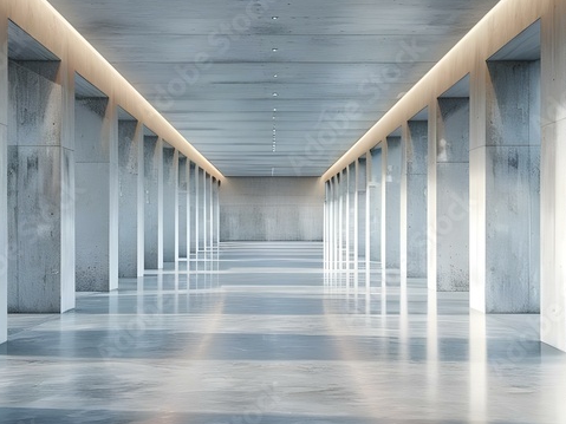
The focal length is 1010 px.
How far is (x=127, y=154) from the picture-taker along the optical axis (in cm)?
3142

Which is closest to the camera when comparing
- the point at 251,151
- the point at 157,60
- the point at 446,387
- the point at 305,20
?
the point at 446,387

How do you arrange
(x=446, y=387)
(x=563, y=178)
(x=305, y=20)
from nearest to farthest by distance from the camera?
(x=446, y=387) → (x=563, y=178) → (x=305, y=20)

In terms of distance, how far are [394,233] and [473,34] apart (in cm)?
1858

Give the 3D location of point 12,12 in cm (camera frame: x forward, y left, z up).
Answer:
(1605, 428, 316)

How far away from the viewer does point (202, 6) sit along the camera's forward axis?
59.2 ft

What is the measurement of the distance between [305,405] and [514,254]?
11.5m

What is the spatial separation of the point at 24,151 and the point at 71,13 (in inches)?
118

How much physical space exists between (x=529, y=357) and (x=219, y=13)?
8.70 meters

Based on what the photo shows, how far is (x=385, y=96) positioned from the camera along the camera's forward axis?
30.4m

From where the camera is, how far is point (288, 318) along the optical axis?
19010 mm

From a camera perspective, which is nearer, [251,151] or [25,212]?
[25,212]

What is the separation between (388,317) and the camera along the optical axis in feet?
62.8

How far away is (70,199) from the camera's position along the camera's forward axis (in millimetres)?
20774

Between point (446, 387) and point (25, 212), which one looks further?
point (25, 212)

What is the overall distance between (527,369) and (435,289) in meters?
13.6

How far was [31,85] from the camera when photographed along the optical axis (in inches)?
797

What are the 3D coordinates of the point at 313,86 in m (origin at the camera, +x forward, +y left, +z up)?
(27.99, -0.85, 3.45)

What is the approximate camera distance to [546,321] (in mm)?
15374

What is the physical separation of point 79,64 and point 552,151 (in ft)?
35.2

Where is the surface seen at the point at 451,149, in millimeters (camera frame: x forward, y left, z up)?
(25713, -4283, 1585)

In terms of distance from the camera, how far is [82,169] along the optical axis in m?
25.0
